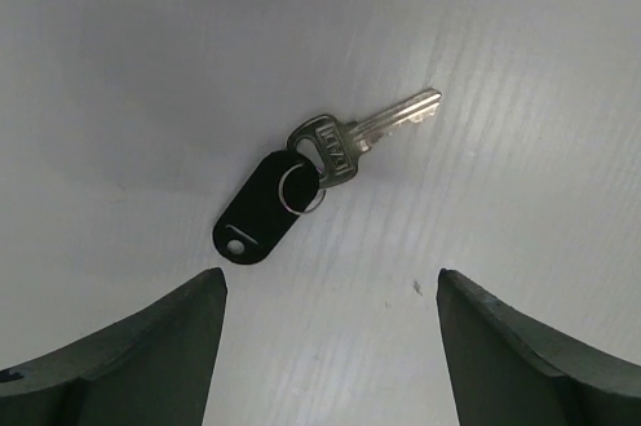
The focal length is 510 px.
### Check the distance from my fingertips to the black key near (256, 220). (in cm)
4.3

